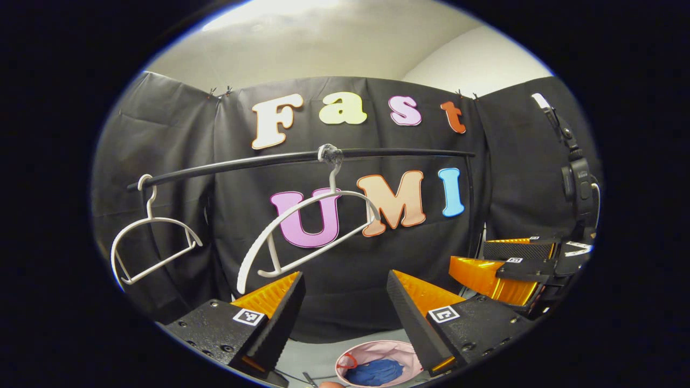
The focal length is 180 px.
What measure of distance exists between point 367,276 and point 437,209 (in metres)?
0.489

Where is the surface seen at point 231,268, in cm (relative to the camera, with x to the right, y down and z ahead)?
(-55.3, 39.4, 63.9)

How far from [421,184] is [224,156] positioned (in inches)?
38.35

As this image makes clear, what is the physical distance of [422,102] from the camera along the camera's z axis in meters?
0.776

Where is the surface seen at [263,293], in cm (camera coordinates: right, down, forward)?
(-6.0, 8.1, 9.9)

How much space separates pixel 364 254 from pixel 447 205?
0.479m

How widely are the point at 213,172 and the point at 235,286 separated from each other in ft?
2.578

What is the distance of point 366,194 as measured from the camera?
71.3cm

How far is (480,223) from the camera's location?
2.507ft

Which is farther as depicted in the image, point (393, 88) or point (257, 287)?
point (393, 88)

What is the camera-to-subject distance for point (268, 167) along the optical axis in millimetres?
699

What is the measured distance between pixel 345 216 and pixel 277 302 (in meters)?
0.650

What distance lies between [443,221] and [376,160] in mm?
470

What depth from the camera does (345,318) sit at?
696 mm

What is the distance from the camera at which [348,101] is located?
0.743m

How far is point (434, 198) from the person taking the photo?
2.455 feet

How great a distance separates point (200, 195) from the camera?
0.576m

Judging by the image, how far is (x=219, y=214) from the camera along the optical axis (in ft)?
2.124

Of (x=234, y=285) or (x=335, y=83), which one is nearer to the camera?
(x=234, y=285)

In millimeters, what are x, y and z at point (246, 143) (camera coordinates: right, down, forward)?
(-476, -298, 695)
